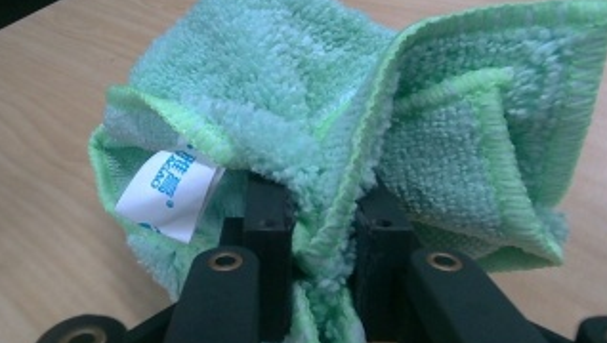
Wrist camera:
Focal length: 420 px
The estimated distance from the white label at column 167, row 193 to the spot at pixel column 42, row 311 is 0.13m.
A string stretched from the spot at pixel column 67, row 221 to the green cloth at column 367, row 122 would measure 0.19m.
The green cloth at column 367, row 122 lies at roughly 0.09m from the camera.
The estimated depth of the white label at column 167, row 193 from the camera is 0.10m.
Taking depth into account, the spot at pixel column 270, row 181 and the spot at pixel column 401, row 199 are 0.03m apart.
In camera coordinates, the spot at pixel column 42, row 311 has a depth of 0.18m.
